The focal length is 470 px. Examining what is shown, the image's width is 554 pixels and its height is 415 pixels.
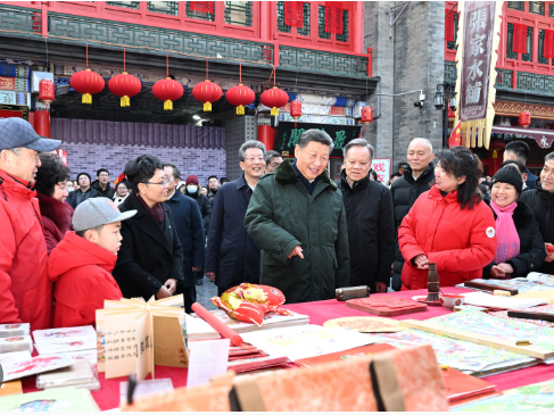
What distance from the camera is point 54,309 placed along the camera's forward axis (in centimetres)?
215

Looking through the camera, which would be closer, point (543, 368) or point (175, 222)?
point (543, 368)

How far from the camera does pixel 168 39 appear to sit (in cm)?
845

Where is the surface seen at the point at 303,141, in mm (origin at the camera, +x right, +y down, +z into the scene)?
(150, -374, 2681)

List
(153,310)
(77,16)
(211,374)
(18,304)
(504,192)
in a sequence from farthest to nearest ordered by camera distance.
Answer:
(77,16) > (504,192) > (18,304) > (153,310) > (211,374)

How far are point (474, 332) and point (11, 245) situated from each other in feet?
5.76

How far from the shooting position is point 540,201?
3.11 m

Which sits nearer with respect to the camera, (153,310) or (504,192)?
(153,310)

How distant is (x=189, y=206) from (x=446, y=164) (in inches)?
93.8

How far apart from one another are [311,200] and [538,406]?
5.67 feet

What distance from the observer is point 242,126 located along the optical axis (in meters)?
9.99

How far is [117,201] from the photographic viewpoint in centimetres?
721

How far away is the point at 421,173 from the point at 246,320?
2395 mm

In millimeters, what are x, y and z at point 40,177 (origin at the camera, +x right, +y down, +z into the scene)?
(-1239, -155, 2573)

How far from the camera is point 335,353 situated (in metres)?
1.45

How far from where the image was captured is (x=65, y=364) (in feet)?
4.29

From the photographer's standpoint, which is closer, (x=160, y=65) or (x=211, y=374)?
(x=211, y=374)

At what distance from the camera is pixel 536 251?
2.90 m

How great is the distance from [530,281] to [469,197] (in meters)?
0.61

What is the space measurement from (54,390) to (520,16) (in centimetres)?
1308

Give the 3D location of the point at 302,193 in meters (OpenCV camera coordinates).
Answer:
(0.14, -0.08, 2.69)

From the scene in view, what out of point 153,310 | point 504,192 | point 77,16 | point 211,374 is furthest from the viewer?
point 77,16

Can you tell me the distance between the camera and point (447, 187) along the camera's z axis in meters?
2.67
